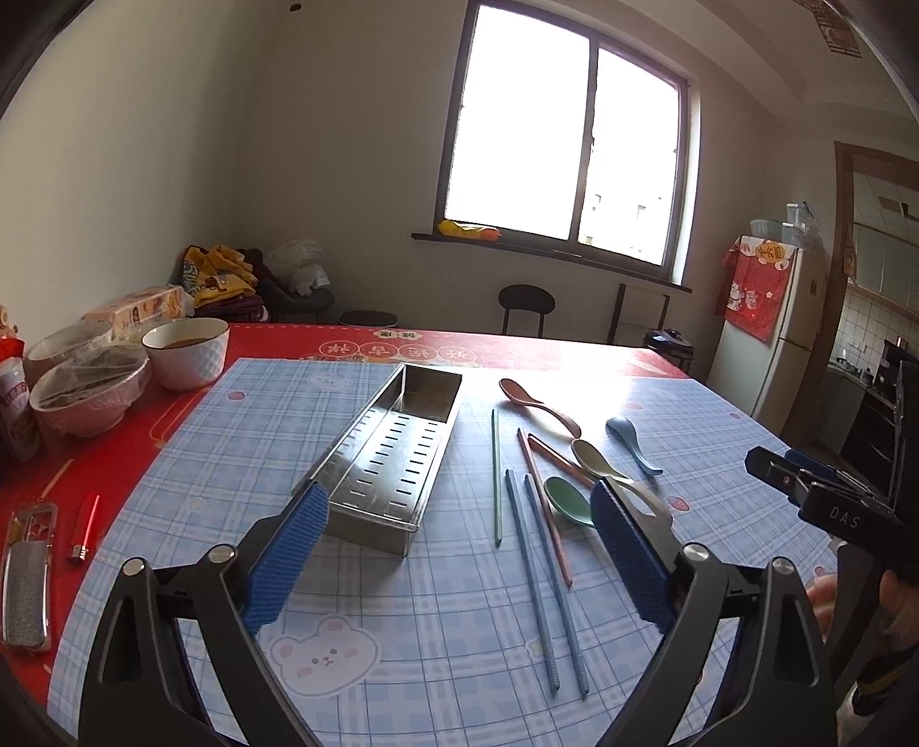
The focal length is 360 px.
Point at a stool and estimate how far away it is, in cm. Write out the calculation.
Pixel: (355, 315)
Edges: (339, 317), (398, 320)
Size in the image = √((398 - 339)² + (320 - 317)²) = 59 px
Real size ≈ 22.8 cm
Depth = focal length · real size / size in the image = 360 · 22.8 / 59 = 139.1 cm
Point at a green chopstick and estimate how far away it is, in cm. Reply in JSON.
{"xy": [495, 431], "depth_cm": 42.1}
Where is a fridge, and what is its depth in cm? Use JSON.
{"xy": [754, 374], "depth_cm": 142.4}
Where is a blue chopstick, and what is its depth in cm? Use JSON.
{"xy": [509, 476], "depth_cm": 34.3}
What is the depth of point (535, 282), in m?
1.518
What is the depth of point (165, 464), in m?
0.265
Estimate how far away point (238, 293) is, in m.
0.796
